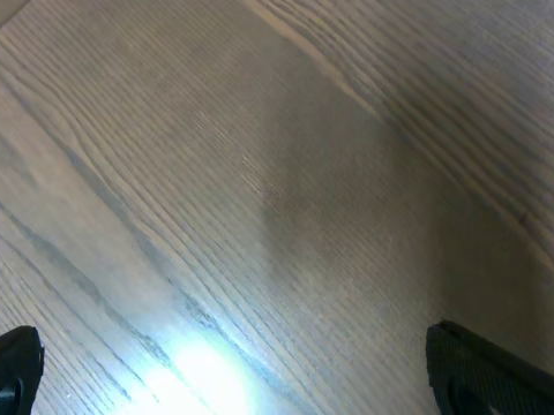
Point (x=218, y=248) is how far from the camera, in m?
Approximately 0.271 m.
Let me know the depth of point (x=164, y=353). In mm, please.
Approximately 259 mm.
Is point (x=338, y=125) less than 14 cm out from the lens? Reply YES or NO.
NO.
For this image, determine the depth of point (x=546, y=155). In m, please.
Approximately 0.282 m.
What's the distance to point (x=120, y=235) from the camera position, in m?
Approximately 0.272 m.
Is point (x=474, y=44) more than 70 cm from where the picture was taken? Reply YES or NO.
NO.
